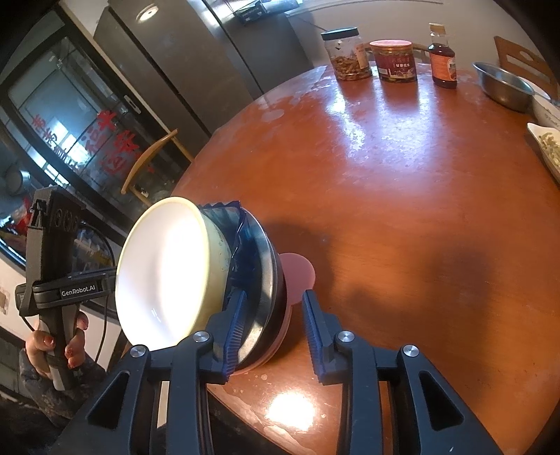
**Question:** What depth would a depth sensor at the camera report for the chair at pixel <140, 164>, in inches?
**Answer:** 38.9 in

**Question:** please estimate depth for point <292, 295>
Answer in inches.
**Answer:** 6.2 in

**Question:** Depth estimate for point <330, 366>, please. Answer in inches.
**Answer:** 2.6 in

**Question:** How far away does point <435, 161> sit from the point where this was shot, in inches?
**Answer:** 7.9 in

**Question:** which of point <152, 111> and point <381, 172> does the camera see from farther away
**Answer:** Point <152, 111>

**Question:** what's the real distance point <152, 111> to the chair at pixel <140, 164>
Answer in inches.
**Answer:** 22.4 in

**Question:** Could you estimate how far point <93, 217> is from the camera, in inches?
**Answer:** 44.6 in

